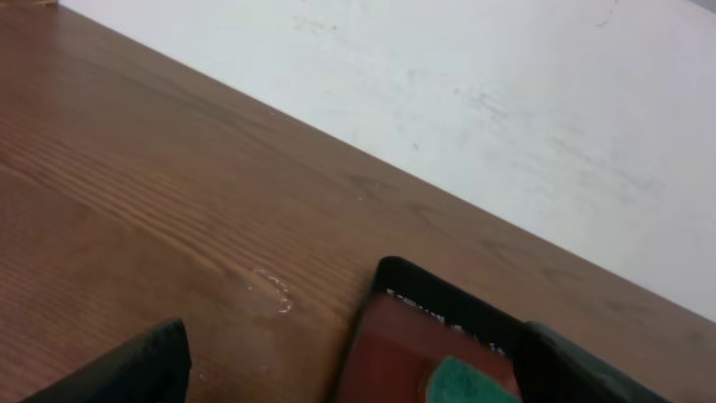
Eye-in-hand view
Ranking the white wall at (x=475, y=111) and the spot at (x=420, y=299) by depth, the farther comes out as the white wall at (x=475, y=111).
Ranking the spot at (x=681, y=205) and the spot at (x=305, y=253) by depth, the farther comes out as the spot at (x=681, y=205).
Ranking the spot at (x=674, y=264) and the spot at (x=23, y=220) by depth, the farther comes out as the spot at (x=674, y=264).
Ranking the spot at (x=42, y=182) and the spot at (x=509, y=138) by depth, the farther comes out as the spot at (x=509, y=138).
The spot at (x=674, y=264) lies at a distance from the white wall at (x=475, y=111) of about 395mm.
